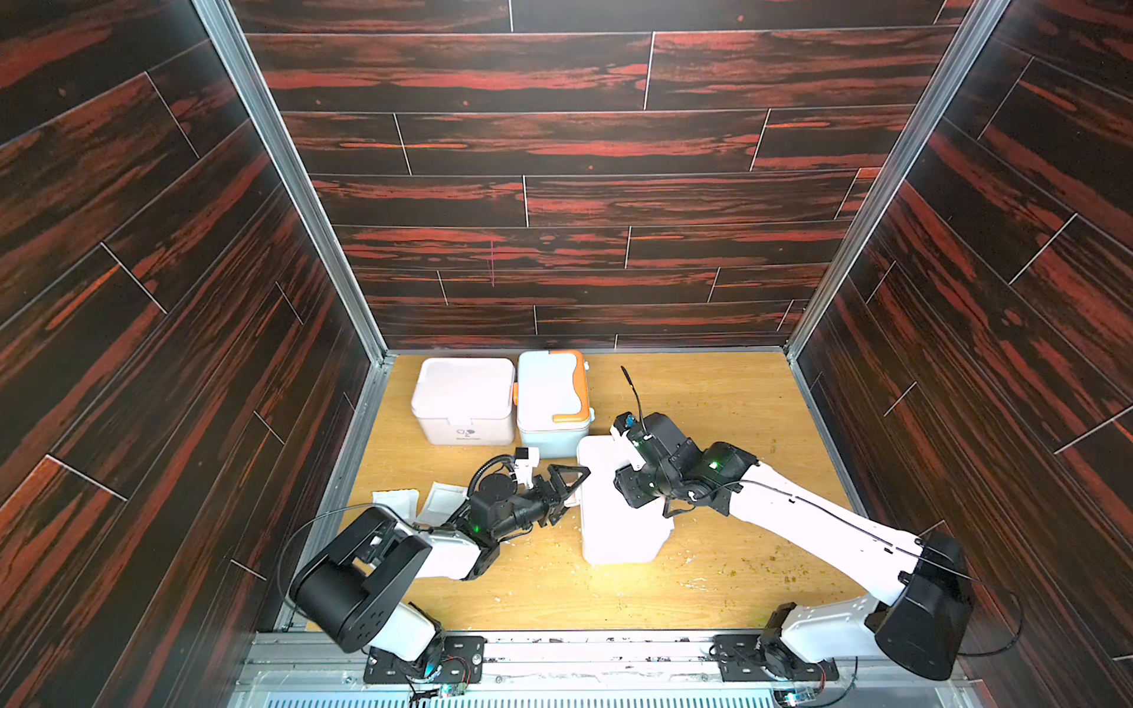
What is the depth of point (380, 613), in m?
0.459
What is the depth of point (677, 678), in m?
0.736
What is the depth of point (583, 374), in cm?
97.8
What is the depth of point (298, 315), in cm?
89.3
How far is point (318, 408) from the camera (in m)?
0.977
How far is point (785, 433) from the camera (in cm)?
106.7
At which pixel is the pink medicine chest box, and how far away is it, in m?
(457, 402), 0.931 m
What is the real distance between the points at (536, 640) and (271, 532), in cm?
53.9
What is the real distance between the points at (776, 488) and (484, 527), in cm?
43.3
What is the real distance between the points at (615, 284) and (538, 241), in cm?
22.2
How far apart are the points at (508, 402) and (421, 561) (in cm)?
48.2
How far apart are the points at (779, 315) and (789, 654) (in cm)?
84.1
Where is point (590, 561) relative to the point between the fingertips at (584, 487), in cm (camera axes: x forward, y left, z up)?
2.5, -1.4, -15.4
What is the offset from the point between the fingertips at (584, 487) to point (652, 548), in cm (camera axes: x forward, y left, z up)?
-1.4, -12.7, -11.4
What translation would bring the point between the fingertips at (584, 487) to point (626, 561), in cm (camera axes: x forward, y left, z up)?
2.9, -8.4, -15.4
